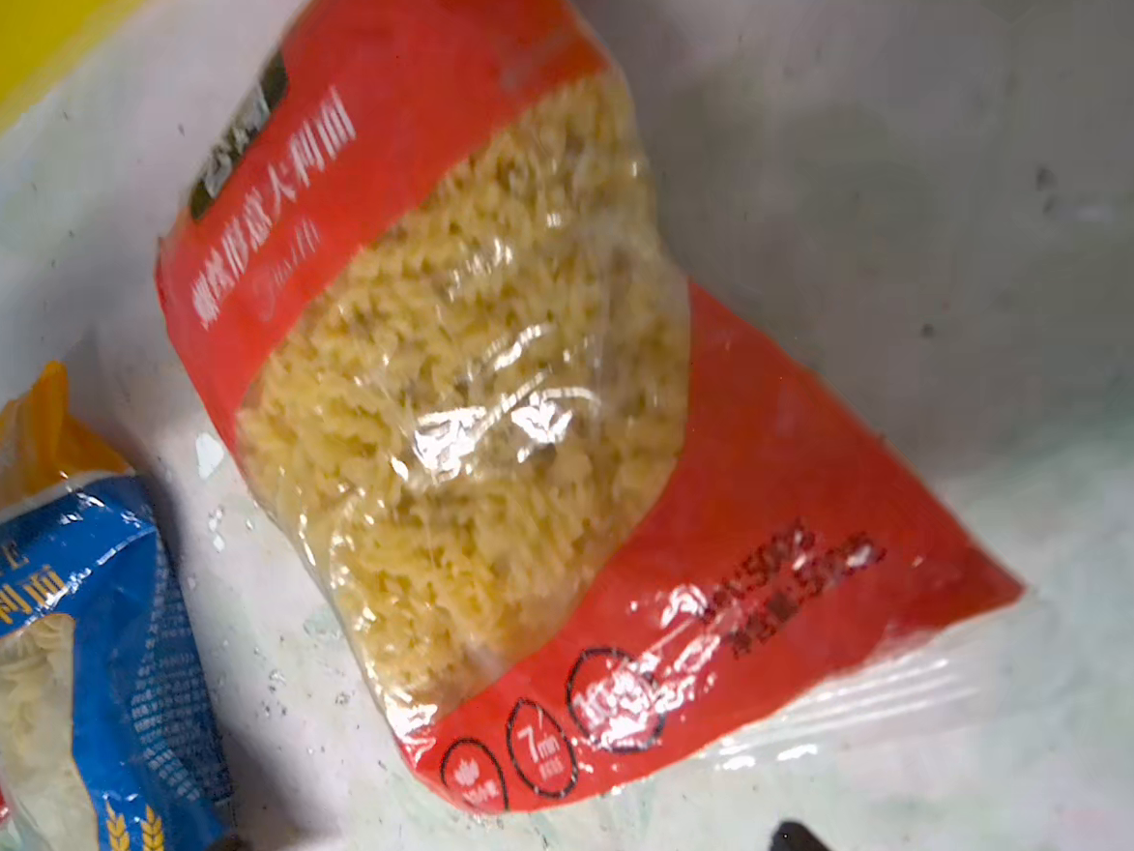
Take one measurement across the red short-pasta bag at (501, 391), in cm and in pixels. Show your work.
Real size: about 18.9 cm
Opposite edges: (263, 74), (749, 722)
Apparent size = sqrt((749 - 263)^2 + (722 - 74)^2) = 810 px
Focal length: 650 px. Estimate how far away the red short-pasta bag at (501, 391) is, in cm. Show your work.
Depth = focal length * real size / apparent size = 650 * 18.9 / 810 = 15.2 cm
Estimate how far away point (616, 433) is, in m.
0.140
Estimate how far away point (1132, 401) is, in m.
0.137
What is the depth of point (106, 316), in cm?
30.7
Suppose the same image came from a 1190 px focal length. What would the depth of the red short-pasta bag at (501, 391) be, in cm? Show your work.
Depth = focal length * real size / apparent size = 1190 * 18.9 / 810 = 27.8 cm
